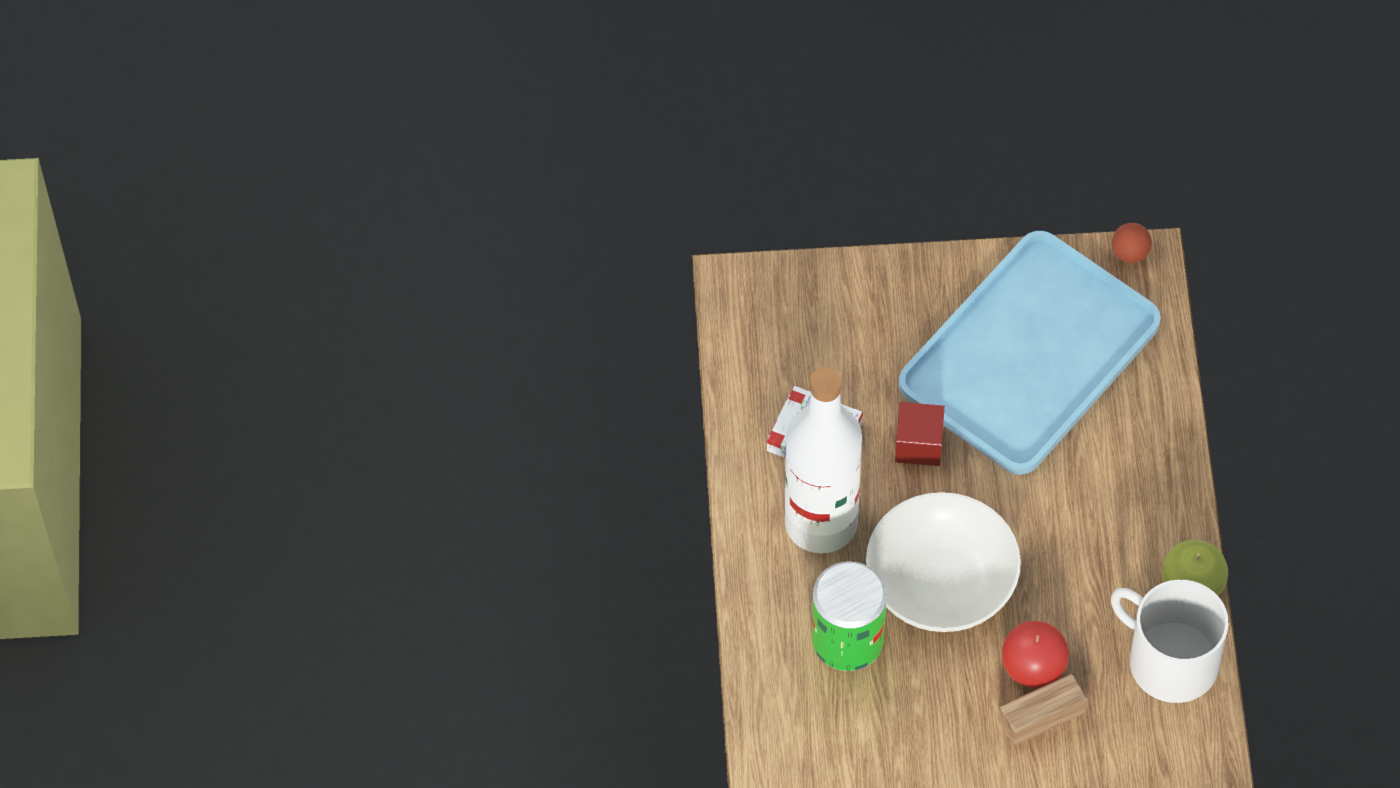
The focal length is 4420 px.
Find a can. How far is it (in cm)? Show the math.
Pixel: (848, 616)
Opposite edges: (812, 614), (884, 618)
Apparent span = √((884 − 812)² + (618 − 614)²) = 72 px
Physical span ≈ 7.2 cm
Depth = focal length × physical span ÷ apparent span = 4420 × 7.2 ÷ 72 = 442.0 cm
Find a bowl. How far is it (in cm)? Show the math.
Pixel: (944, 561)
Opposite edges: (915, 497), (975, 625)
Apparent span = √((975 − 915)² + (625 − 497)²) = 141 px
Physical span ≈ 15.0 cm
Depth = focal length × physical span ÷ apparent span = 4420 × 15.0 ÷ 141 = 470.2 cm
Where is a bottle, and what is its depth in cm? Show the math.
Pixel: (823, 469)
Opposite edges: (786, 459), (860, 460)
Apparent span = √((860 − 786)² + (460 − 459)²) = 74 px
Physical span ≈ 7.4 cm
Depth = focal length × physical span ÷ apparent span = 4420 × 7.4 ÷ 74 = 442.0 cm
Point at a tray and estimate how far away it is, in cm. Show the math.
Pixel: (1030, 351)
Opposite edges: (969, 297), (1090, 406)
Apparent span = √((1090 − 969)² + (406 − 297)²) = 163 px
Physical span ≈ 18.3 cm
Depth = focal length × physical span ÷ apparent span = 4420 × 18.3 ÷ 163 = 496.2 cm
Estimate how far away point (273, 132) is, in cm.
593.8
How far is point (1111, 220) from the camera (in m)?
5.86
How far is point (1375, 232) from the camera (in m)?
5.85
